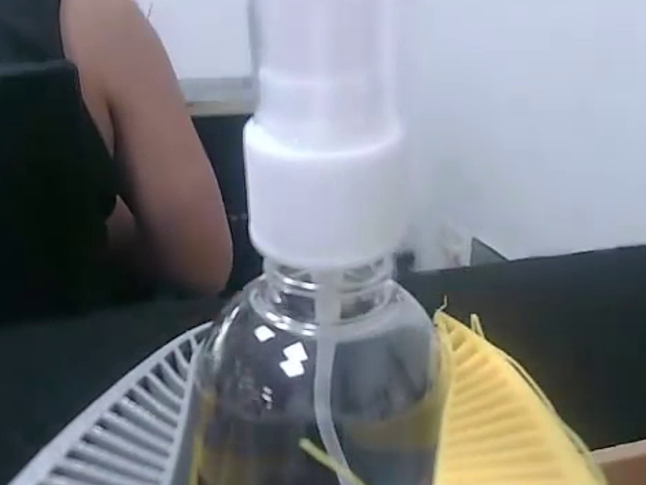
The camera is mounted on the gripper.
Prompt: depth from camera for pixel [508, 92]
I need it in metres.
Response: 1.206 metres

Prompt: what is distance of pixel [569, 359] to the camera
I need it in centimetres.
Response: 35.3 centimetres

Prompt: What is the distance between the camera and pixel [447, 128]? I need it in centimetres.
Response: 144.6 centimetres

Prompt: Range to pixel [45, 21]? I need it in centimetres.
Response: 52.0 centimetres

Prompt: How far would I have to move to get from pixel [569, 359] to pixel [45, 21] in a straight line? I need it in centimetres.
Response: 48.0 centimetres

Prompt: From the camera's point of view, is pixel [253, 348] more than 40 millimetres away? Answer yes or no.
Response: Yes

